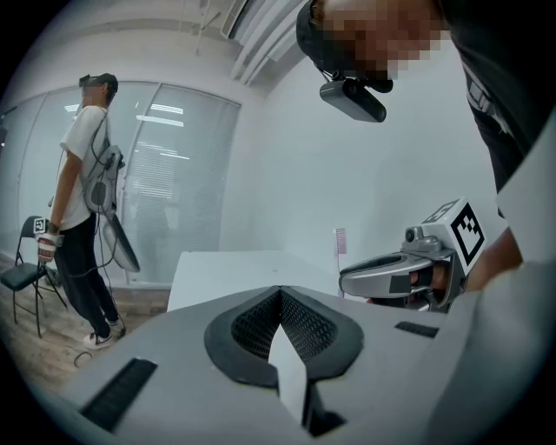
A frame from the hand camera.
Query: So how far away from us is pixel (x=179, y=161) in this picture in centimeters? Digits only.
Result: 112.2
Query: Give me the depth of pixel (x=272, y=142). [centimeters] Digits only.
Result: 117.3
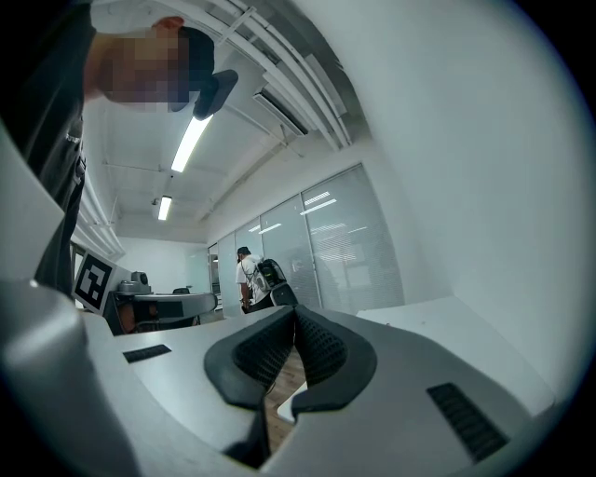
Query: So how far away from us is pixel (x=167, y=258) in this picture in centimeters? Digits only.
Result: 346.0
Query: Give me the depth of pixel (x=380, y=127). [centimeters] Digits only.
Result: 101.7
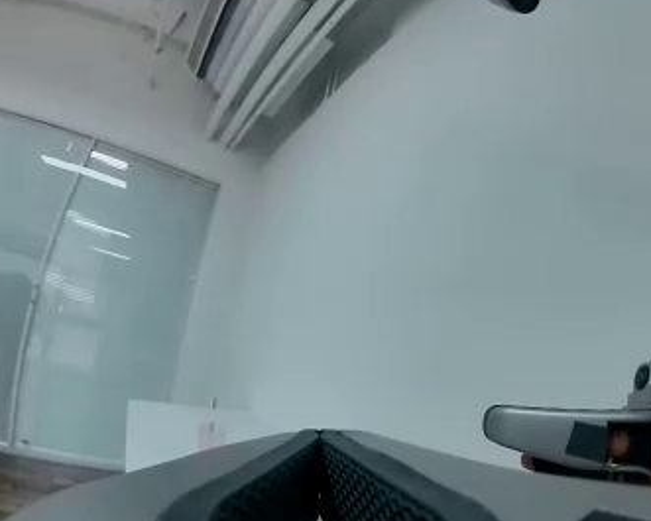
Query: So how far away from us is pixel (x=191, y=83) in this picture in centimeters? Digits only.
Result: 242.9
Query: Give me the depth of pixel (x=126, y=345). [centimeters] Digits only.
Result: 183.6
